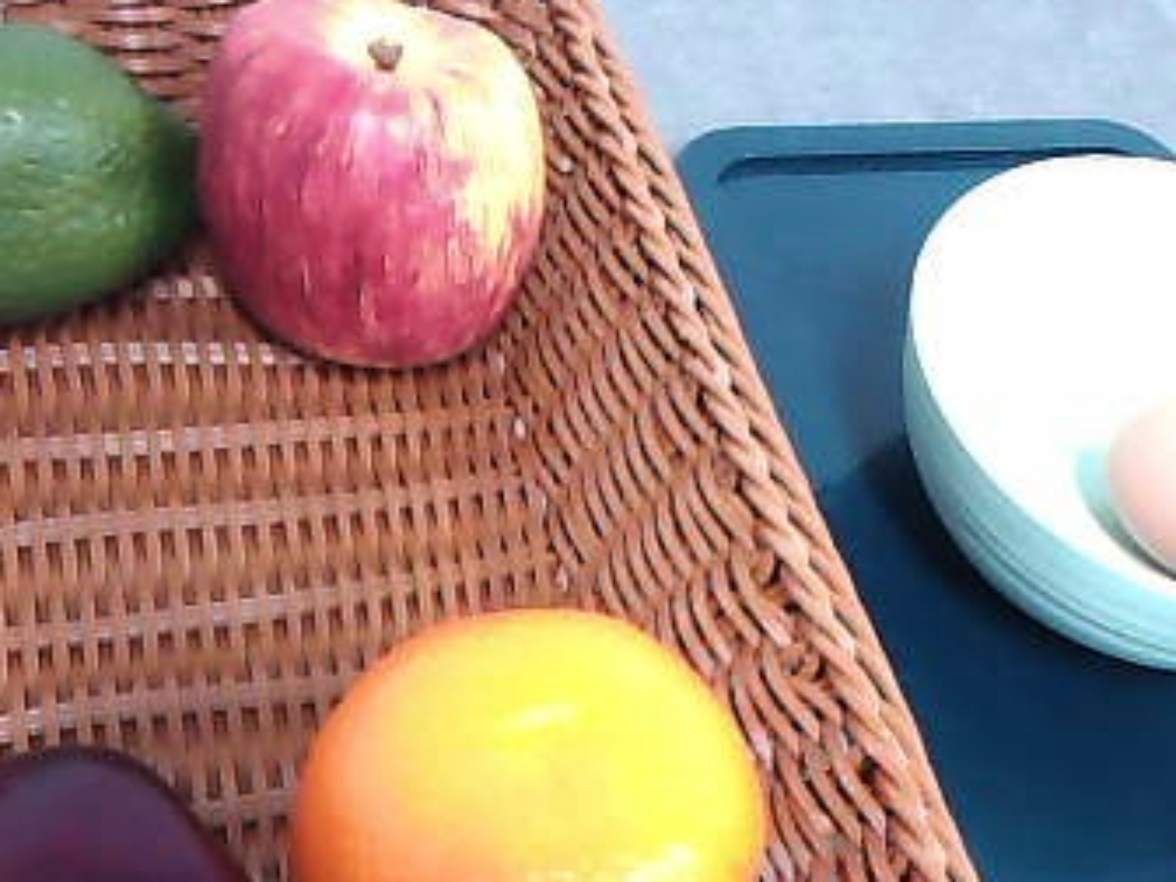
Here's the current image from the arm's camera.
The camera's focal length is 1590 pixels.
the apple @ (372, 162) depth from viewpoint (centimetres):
30.7
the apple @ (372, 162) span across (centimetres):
6.7
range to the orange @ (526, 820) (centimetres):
24.1
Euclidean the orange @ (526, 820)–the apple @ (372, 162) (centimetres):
14.1
